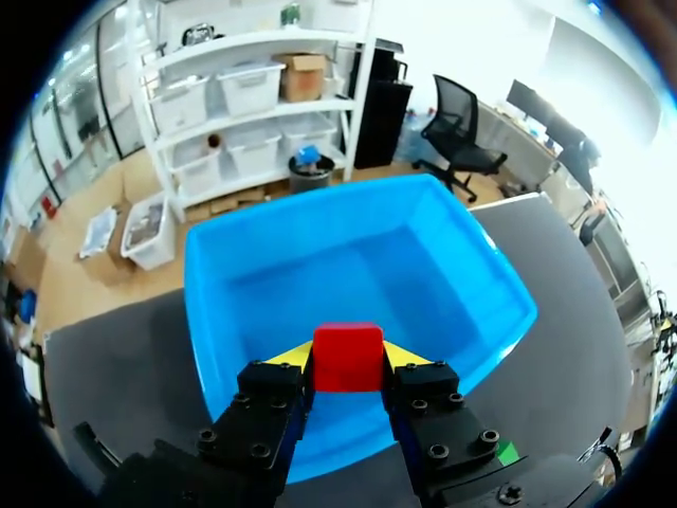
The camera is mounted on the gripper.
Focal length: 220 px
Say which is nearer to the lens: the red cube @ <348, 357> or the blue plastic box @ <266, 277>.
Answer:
red cube
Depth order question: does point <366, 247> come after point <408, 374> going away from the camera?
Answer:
Yes
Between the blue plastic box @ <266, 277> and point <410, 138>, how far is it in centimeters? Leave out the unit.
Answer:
169.6
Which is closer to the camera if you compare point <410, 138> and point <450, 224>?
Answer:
point <450, 224>
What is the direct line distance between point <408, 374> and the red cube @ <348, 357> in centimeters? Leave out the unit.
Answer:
3.2
